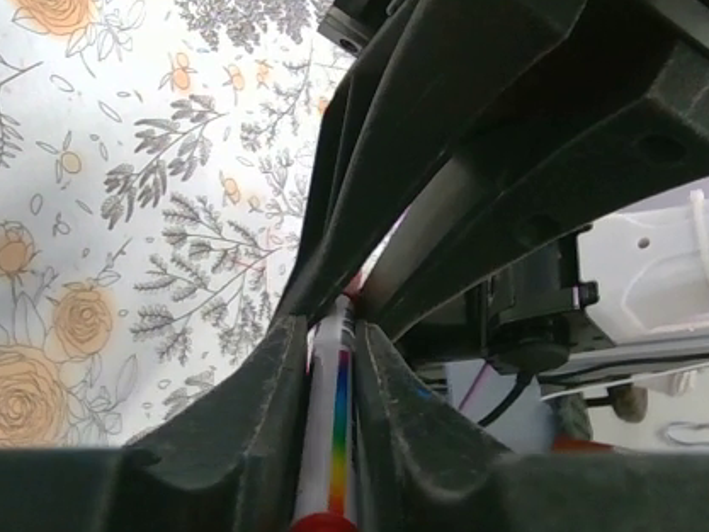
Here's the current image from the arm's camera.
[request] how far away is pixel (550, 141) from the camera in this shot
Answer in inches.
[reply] Somewhere near 5.0 inches.
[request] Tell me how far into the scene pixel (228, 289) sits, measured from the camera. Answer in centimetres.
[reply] The camera is 33.8 centimetres from pixel (228, 289).
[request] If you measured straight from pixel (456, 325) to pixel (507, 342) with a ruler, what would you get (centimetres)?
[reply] Roughly 4.5 centimetres.
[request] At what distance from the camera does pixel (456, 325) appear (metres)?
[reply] 0.448 metres.
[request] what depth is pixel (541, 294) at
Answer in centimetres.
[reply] The camera is 39.4 centimetres from pixel (541, 294).
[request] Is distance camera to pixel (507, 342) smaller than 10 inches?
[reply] Nope.
